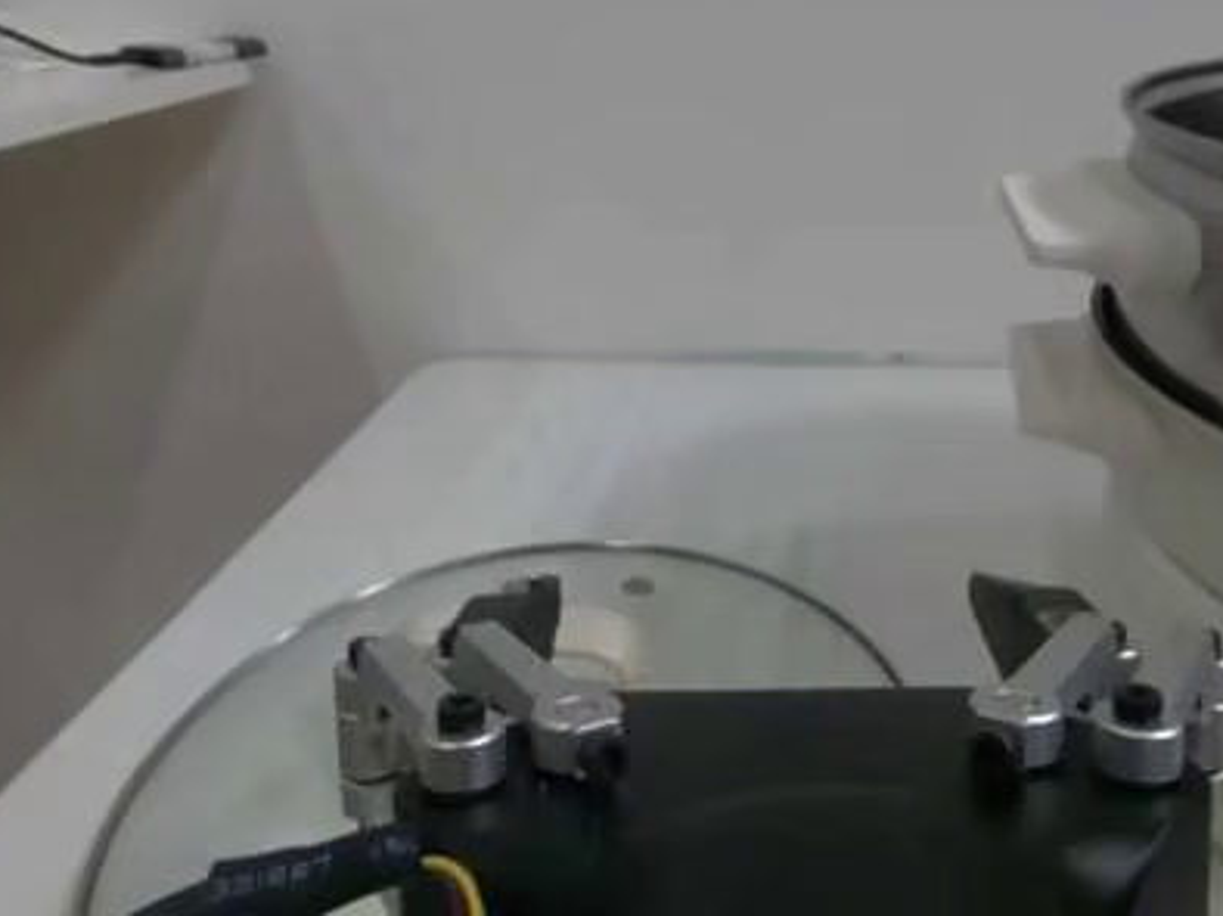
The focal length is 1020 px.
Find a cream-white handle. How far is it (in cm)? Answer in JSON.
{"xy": [1100, 228], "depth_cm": 28.6}
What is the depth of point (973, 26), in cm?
60.0
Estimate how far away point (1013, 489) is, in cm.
53.1
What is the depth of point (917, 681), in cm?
40.4
